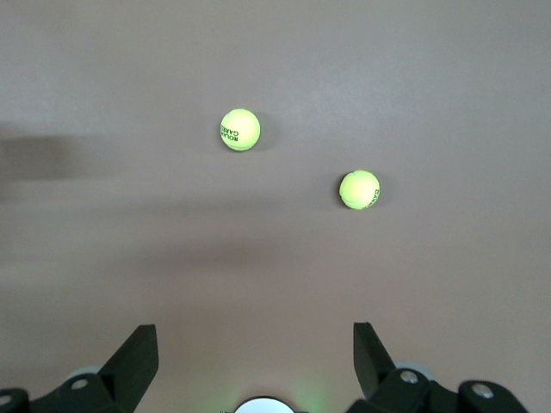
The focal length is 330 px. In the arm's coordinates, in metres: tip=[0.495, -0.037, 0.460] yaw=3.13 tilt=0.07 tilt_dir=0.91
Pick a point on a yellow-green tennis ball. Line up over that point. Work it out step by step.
Yellow-green tennis ball: pixel (239, 126)
Going straight down, the gripper lands at: (280, 196)
Gap right in the image ~ -0.063 m
Gap up in the image ~ 0.123 m
Image right, in the arm's axes = (cos(yaw), sin(yaw)) = (cos(3.13), sin(3.13)) = (-1.000, 0.012)
Image up, in the arm's axes = (-sin(yaw), cos(yaw)) = (-0.012, -1.000)
Move = gap right * image right + gap up * image up = -0.063 * (-1.000, 0.012) + 0.123 * (-0.012, -1.000) = (0.062, -0.124) m
Goal = tip + move = (0.495, -0.037) + (0.062, -0.124) = (0.557, -0.161) m
Length of the move = sqrt(0.062**2 + (-0.124)**2) = 0.139 m
Lined up to begin with (within 0.02 m)? 0.139 >= 0.02, so no
